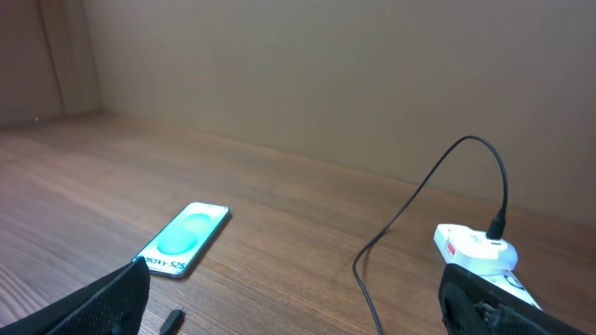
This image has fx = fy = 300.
Question: Estimate the camera's range to the socket at pixel (477, 250).
Answer: 33.1 cm.

Question: which is deeper pixel (220, 319) or pixel (124, 75)
Answer: Pixel (124, 75).

Question: Less than 70 cm between the lens and pixel (560, 180)?
Answer: Yes.

